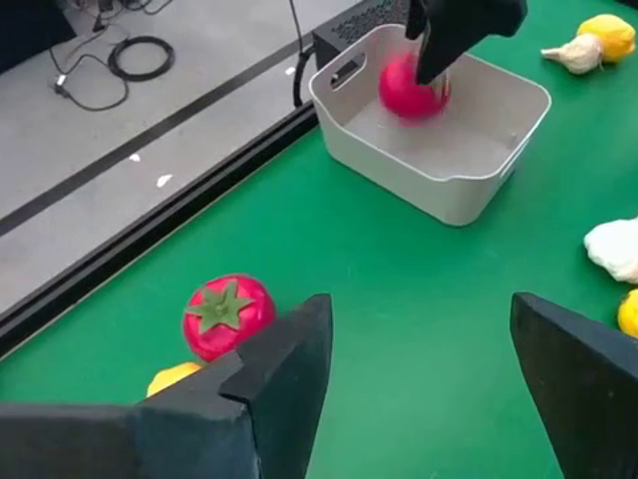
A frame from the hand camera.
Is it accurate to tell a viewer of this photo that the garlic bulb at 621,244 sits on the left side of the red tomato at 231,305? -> No.
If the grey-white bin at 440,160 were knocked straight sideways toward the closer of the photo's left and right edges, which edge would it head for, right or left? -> Right.
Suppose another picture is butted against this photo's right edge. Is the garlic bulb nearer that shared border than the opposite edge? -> Yes.
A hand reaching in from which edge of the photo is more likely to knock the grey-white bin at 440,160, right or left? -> Right.
